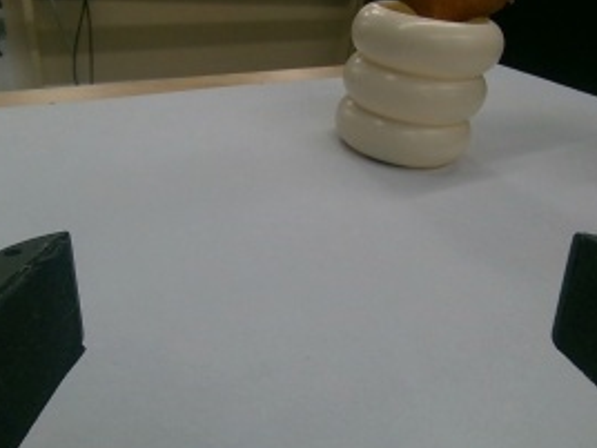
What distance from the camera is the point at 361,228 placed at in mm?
276

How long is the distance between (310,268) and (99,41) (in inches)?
56.46

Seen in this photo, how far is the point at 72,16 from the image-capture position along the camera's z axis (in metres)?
1.344

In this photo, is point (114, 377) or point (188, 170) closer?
point (114, 377)

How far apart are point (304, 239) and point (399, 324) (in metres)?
0.071

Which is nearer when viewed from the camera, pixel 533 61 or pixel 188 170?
pixel 188 170

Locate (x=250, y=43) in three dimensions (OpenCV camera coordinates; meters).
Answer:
(-0.165, -0.609, 1.642)

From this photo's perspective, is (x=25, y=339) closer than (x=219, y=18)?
Yes

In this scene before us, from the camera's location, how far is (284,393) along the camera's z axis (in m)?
0.173

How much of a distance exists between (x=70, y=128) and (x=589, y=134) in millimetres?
459

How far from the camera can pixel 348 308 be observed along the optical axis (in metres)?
0.217

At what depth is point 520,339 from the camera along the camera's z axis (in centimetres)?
21.5

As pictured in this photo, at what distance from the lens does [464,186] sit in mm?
341

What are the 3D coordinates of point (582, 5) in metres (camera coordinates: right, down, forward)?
(0.376, -0.290, 0.677)

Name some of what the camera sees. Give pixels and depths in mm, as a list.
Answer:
- cup (417, 85): 324 mm

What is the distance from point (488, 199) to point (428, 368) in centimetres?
17.1

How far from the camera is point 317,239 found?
0.261m

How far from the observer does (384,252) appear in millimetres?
258
